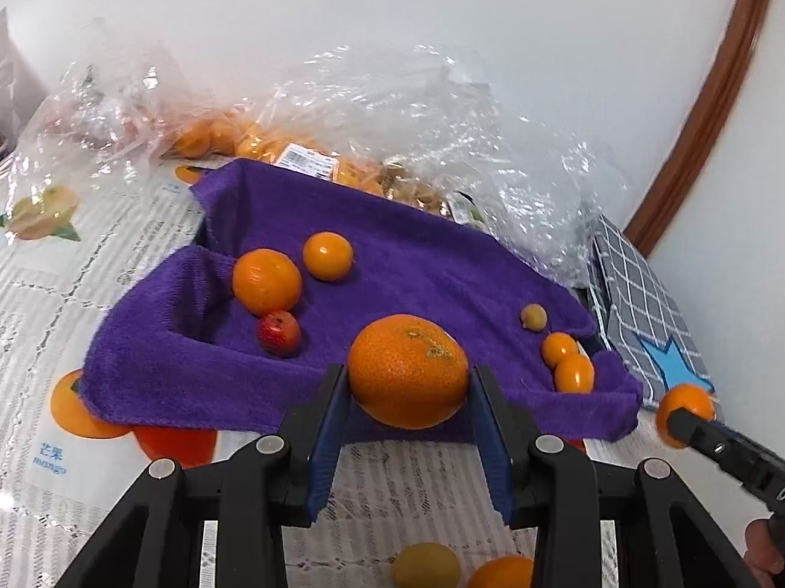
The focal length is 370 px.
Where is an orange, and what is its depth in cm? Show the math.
Position in the image: (406, 365)
Opposite edges: (348, 372), (467, 372)
Size in pixels = 467 - 348 = 119 px
Actual size ≈ 3.7 cm
Distance from the camera = focal length × actual size / size in pixels = 370 × 3.7 / 119 = 11.5 cm
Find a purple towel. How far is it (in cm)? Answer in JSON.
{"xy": [174, 357], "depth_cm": 12.5}
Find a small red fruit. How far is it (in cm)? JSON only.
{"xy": [278, 330], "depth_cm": 18.0}
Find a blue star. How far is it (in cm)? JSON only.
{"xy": [670, 362], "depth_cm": 38.1}
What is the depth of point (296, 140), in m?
0.363
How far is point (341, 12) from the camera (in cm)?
36.1
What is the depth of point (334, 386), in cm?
10.1
